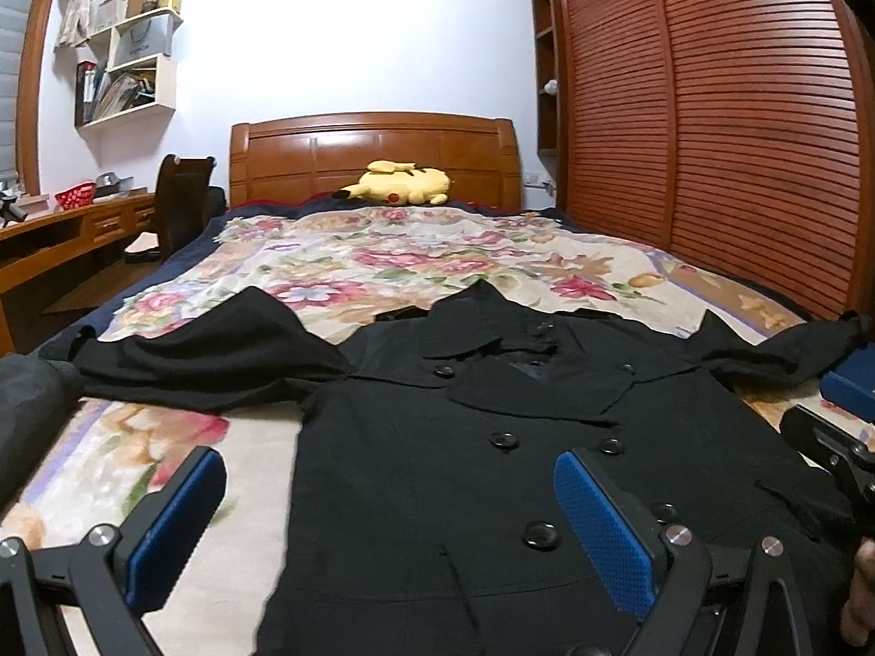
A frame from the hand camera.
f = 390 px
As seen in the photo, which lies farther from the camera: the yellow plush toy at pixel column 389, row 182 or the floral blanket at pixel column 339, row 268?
the yellow plush toy
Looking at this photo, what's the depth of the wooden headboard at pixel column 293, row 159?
5.7 ft
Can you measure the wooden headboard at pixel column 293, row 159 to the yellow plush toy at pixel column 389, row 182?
1.7 ft
